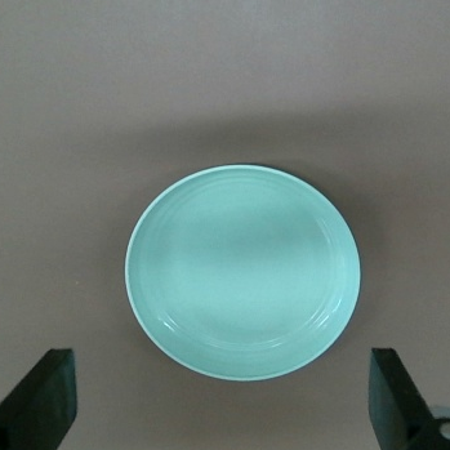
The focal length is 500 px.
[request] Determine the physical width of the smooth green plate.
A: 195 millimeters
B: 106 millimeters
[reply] A
